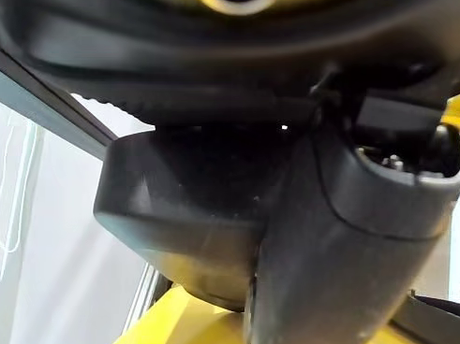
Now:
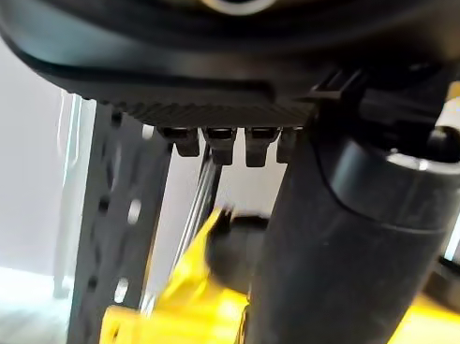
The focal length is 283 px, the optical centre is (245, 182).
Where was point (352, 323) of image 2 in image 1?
on the gripper
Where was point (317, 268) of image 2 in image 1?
on the gripper
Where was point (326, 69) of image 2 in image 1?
on the gripper
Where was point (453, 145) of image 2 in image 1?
on the gripper
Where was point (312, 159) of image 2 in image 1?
on the gripper
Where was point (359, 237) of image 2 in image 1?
on the gripper
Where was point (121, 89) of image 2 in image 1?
on the gripper
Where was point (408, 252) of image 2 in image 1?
on the gripper
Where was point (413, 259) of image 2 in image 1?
on the gripper
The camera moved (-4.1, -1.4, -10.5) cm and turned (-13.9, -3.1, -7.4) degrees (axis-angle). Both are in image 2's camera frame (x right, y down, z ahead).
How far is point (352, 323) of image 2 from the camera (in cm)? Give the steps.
Same point in image 1: it moves with the camera, so can't triangulate
Depth by eye ≈ 7.6 cm
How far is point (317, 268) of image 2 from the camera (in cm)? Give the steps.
Same point in image 1: it moves with the camera, so can't triangulate
Depth by eye ≈ 7.6 cm
